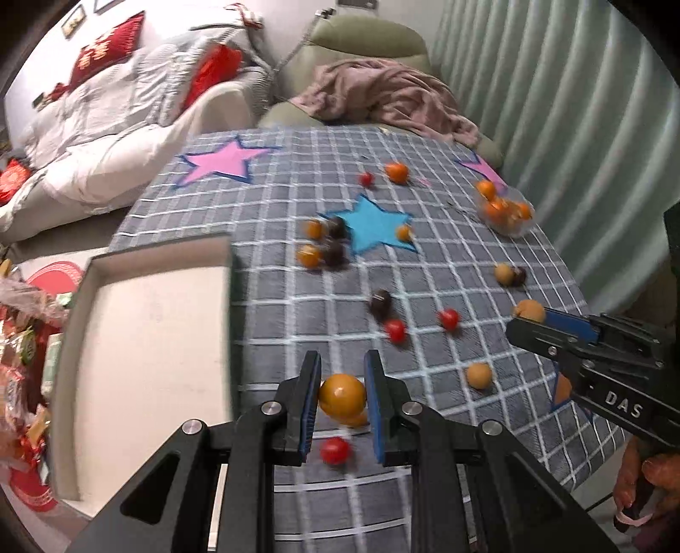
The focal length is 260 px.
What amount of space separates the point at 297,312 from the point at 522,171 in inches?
40.32

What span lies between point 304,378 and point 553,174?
3.298 feet

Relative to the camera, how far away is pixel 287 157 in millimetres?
434

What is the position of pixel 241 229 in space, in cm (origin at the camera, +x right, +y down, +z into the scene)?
(-12.8, -7.8, 30.7)

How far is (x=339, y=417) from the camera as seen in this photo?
106 millimetres

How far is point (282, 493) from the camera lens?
0.490 ft

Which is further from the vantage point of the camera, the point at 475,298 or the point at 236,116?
the point at 236,116

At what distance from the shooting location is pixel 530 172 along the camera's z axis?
0.716 m

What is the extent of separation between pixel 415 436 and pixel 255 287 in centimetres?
22.4

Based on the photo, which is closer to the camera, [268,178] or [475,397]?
[475,397]

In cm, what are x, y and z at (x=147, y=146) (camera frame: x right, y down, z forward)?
(-79.5, -58.5, 72.1)

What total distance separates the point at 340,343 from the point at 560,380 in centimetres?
27.2

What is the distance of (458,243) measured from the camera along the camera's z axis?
0.336m

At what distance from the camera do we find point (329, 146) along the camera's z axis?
0.481 metres

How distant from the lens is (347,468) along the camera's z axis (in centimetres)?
16.8

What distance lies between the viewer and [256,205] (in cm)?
34.0

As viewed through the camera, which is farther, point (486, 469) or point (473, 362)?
point (473, 362)
